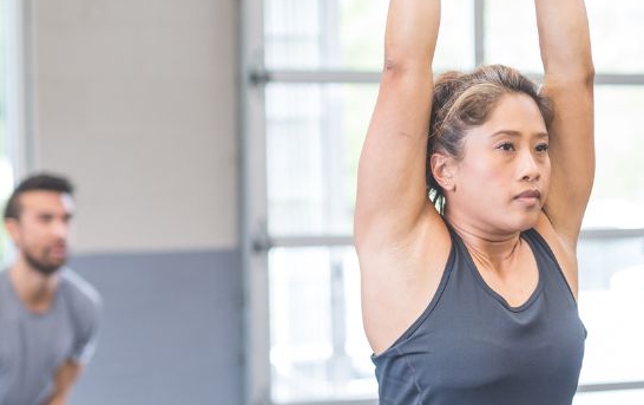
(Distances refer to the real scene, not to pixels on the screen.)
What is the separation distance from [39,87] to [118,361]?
0.90 m

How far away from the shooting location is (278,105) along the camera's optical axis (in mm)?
5156

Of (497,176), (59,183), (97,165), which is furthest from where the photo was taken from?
(97,165)

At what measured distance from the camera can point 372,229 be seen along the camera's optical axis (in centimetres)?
168

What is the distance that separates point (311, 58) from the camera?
521cm

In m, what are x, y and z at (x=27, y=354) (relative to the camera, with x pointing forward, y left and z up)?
(3.74, 0.71, -0.37)

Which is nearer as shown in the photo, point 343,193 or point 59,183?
point 59,183

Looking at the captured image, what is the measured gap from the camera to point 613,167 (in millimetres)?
5569

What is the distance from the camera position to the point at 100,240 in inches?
194

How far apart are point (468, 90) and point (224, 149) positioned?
3.36 m

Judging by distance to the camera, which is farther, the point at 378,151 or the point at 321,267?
the point at 321,267

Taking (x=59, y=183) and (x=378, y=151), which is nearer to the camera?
(x=378, y=151)

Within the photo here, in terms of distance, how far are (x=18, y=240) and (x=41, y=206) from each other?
0.10m

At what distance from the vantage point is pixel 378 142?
1.68 metres

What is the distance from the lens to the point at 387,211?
5.49 feet

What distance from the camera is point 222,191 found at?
5044mm

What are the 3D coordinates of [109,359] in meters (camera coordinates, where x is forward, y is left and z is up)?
(4.93, 0.68, -0.50)

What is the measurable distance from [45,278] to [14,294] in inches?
3.3

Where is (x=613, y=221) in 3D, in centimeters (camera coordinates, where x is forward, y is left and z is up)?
(554, -107, -7)

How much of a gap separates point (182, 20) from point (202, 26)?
0.07 m

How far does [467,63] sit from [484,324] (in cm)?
378

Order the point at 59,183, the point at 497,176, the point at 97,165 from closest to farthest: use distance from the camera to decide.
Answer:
the point at 497,176
the point at 59,183
the point at 97,165

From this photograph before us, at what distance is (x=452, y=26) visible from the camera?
541cm
